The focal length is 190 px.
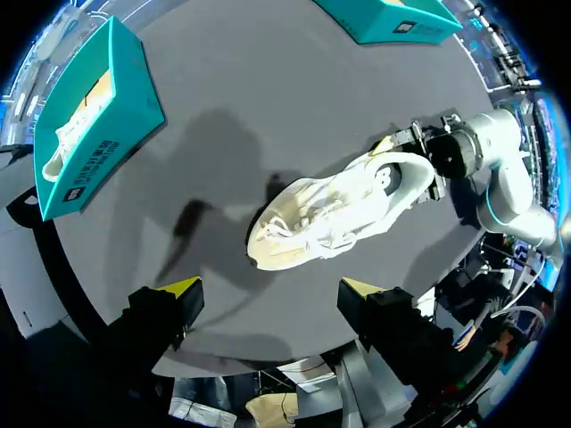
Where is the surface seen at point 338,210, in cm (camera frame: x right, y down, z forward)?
(6.9, -0.3, 21.2)

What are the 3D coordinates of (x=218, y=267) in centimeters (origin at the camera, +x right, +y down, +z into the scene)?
(-11.0, 9.9, 32.1)

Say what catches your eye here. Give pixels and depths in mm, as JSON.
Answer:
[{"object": "shoe", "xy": [339, 210], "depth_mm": 212}]

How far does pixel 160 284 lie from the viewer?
1.074ft

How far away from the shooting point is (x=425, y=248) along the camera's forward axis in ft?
1.073

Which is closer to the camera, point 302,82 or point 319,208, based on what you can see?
point 319,208

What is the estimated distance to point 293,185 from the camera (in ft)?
0.945

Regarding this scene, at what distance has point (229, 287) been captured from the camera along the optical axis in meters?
0.329

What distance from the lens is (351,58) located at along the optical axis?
9.88 inches

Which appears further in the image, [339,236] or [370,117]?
[370,117]

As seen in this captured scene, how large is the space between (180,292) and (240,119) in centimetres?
27.3

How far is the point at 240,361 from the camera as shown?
374 millimetres

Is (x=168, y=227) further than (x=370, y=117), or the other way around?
(x=168, y=227)

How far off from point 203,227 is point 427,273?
0.512 metres

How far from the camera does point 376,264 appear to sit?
1.078ft

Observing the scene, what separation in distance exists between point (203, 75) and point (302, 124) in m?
0.205

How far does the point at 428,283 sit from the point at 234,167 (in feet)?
1.721

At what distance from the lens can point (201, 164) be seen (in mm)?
286
